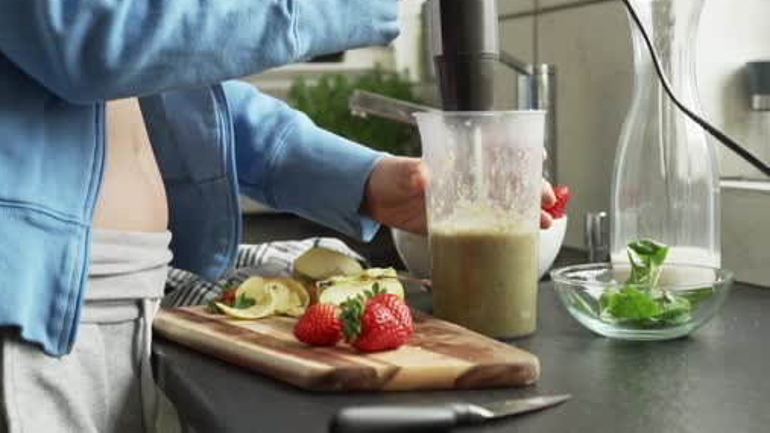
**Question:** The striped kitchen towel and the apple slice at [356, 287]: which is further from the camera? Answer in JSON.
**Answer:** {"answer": "striped kitchen towel"}

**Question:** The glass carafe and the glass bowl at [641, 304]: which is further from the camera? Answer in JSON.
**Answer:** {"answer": "glass carafe"}

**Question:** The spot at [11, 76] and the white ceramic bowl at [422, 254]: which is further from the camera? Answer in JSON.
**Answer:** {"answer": "white ceramic bowl at [422, 254]"}

